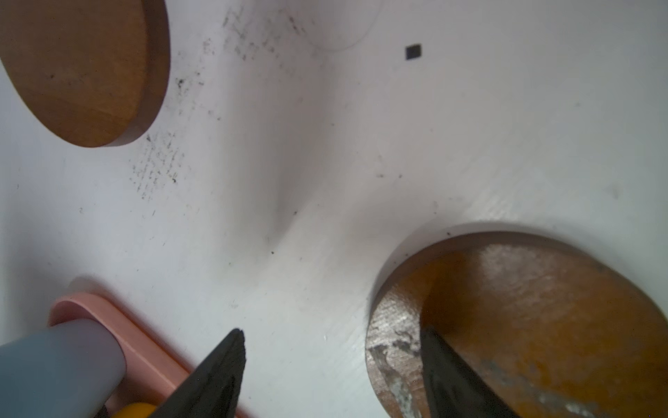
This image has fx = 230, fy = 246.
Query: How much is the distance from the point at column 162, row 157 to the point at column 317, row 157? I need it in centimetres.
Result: 9.1 centimetres
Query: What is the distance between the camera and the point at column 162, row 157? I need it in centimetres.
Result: 12.9 centimetres
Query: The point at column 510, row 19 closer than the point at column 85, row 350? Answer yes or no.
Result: yes
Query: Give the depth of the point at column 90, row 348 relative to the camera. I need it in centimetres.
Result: 16.4 centimetres
